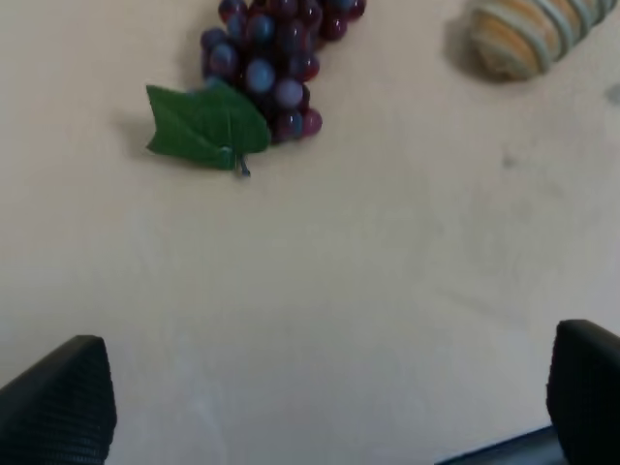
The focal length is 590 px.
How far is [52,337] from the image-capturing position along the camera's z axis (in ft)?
1.231

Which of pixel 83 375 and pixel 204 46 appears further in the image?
pixel 204 46

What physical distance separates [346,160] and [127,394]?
0.204 meters

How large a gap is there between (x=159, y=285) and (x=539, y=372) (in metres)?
0.245

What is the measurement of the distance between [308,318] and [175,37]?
215mm

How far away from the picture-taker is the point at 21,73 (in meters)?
0.409

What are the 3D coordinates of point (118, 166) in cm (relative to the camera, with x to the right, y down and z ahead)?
(-12.9, -4.5, 39.6)

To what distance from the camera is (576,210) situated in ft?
1.270

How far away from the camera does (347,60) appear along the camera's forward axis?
1.340ft

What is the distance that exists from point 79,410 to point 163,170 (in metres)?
0.307

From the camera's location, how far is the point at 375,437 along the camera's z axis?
36.2cm

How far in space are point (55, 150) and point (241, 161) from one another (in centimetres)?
12.5

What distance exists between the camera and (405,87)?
40.4cm

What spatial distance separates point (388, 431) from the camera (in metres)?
0.363

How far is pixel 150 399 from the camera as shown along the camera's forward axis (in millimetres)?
367

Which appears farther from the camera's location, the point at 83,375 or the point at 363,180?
the point at 363,180

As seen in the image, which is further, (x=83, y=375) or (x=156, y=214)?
(x=156, y=214)

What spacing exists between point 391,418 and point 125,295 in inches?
7.25

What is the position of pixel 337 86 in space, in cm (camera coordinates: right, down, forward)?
(1.7, -10.1, 40.5)

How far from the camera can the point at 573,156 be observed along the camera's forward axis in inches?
15.51

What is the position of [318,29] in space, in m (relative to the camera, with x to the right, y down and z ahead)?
(0.003, -0.124, 0.360)
